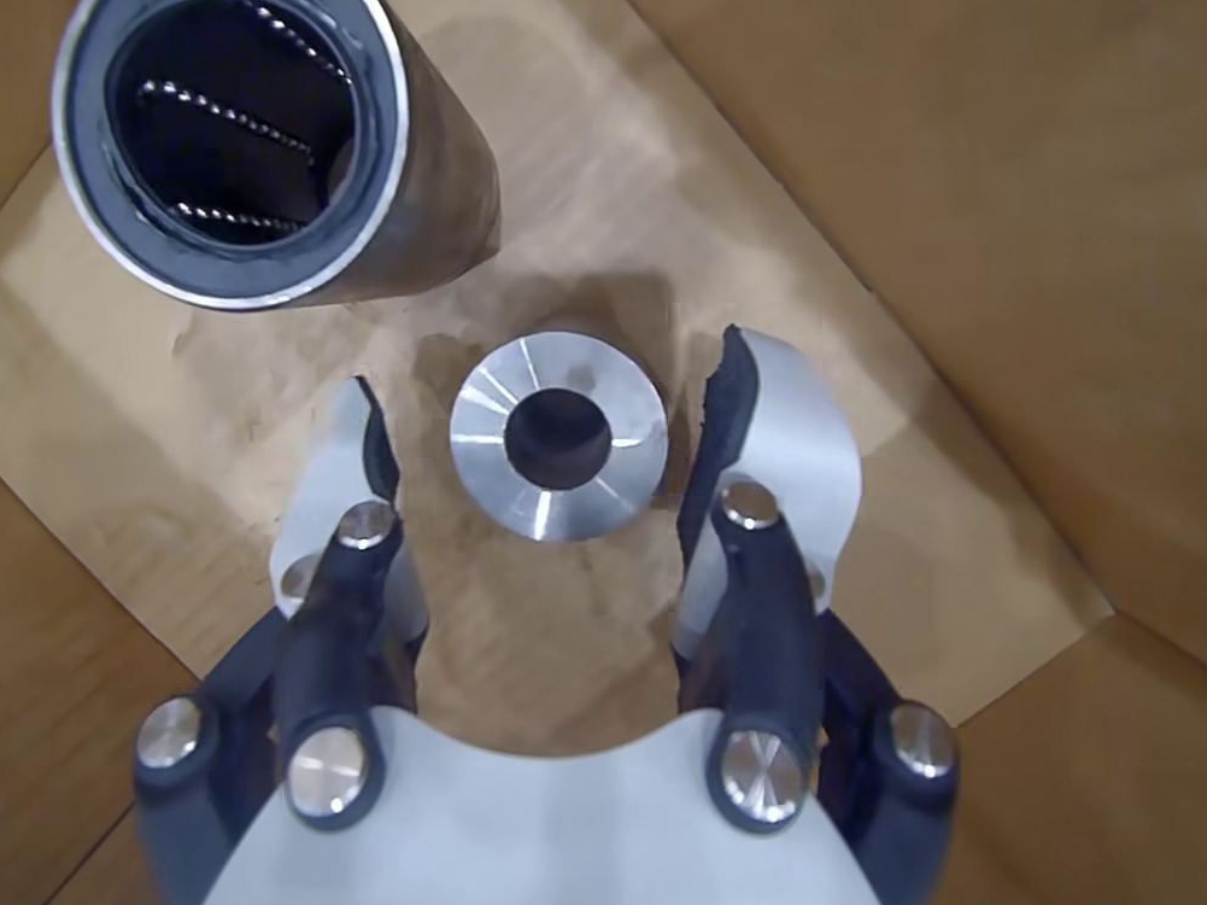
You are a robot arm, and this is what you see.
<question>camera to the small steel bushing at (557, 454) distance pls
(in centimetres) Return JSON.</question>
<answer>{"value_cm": 11}</answer>
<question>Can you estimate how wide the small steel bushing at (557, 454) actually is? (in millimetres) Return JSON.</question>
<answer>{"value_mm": 37}</answer>
